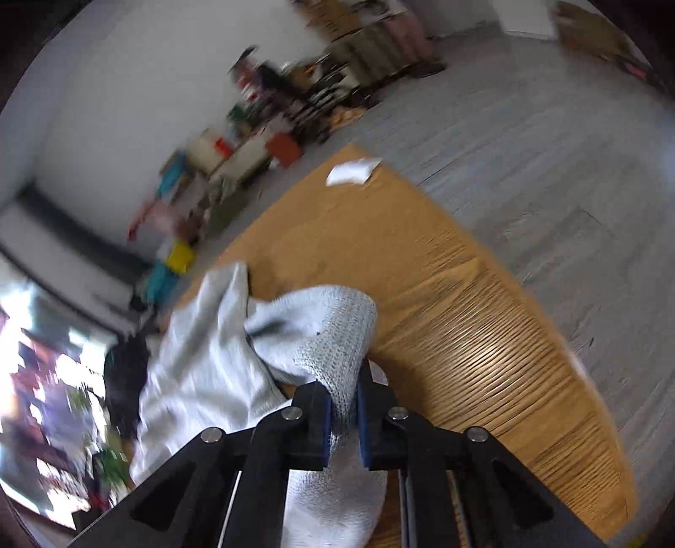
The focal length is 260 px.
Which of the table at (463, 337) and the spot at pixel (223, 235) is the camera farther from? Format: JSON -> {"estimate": "spot at pixel (223, 235)"}
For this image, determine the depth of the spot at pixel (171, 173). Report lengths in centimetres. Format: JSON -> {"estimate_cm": 197.1}
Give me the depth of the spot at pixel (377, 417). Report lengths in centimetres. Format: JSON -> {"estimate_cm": 8.2}
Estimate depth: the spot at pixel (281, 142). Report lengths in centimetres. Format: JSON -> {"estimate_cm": 185.3}
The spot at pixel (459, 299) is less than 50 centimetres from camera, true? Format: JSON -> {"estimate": true}
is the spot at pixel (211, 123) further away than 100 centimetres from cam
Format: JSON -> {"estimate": true}
